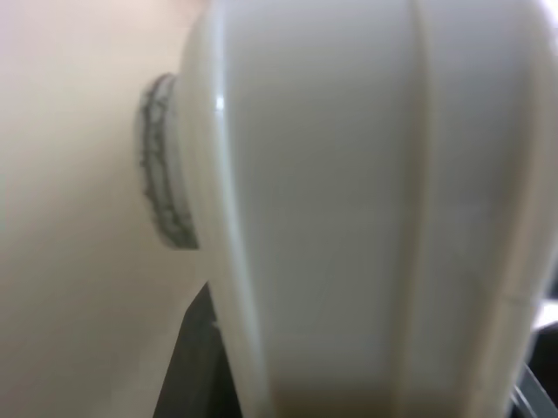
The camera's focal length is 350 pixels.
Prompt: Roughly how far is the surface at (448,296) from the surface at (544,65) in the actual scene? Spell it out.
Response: four centimetres

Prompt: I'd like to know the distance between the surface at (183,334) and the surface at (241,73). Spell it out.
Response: five centimetres

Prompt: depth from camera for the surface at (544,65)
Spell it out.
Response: five centimetres

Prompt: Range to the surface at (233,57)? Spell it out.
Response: five centimetres

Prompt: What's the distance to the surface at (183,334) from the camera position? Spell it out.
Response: six centimetres

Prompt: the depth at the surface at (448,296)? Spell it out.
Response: five centimetres

